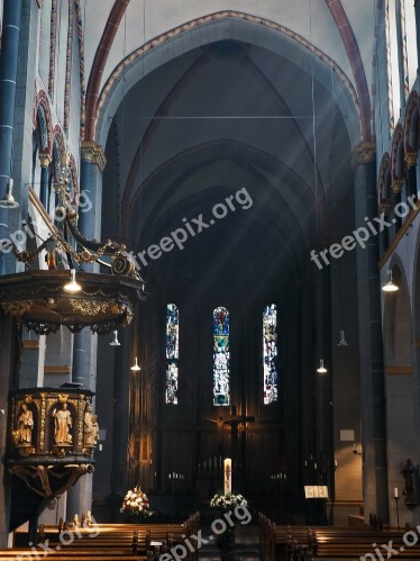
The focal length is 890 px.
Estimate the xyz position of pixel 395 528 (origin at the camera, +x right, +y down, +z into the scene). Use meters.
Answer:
(4.19, 5.59, 20.06)

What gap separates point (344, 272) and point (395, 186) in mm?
11345

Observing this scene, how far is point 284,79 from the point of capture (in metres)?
29.6

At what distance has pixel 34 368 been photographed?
1817 cm

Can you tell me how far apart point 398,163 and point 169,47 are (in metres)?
7.80

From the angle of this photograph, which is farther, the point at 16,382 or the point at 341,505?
the point at 341,505

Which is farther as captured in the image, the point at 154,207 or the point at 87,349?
the point at 154,207

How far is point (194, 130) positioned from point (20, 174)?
17.6m

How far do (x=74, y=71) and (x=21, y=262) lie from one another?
29.0 feet

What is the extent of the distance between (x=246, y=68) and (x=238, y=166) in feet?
23.3

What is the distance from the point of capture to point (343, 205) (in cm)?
3247

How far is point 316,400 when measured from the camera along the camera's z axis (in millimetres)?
33709

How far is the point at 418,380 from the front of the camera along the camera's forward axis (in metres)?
18.8

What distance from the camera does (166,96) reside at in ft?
98.4

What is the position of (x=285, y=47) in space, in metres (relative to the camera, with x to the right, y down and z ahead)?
(2.14, -6.55, 24.94)

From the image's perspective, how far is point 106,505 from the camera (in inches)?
1194

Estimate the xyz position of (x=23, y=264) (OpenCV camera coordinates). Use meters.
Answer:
(-3.43, -0.29, 16.34)

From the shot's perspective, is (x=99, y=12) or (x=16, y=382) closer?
(x=16, y=382)

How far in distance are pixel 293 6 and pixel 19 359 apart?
13.7 metres

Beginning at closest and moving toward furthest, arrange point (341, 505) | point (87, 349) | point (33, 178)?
point (33, 178) < point (87, 349) < point (341, 505)

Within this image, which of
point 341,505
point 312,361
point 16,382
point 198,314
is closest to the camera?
point 16,382

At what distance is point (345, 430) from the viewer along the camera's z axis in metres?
30.1

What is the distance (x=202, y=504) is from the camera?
40.1 metres
